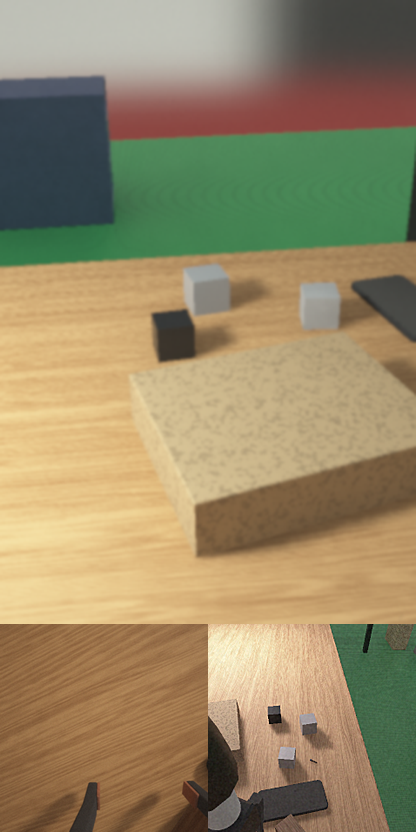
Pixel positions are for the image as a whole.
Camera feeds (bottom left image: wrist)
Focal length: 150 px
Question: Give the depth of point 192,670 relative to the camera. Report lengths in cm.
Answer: ~11.4 cm.

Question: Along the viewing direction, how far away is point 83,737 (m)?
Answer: ~0.120 m.

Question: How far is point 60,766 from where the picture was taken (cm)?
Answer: ~12.4 cm.

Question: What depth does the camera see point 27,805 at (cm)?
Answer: ~12.9 cm.

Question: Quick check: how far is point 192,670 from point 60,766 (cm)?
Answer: ~13.1 cm.

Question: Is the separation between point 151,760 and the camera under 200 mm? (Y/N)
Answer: Y.

